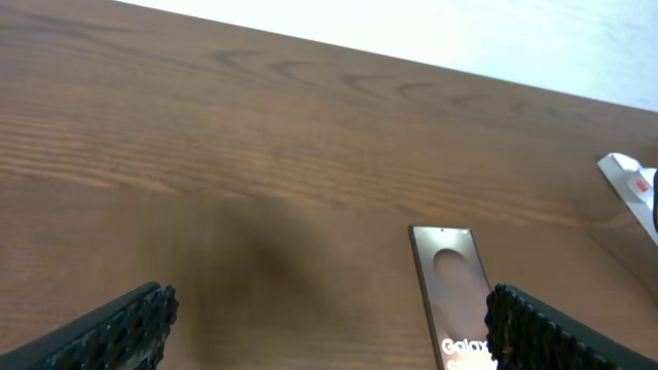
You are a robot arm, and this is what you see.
Is the phone still farther away than 10 cm along the line the tool tip is pointing?
yes
Say whether the arm needs to shift left or right to align with the phone.
right
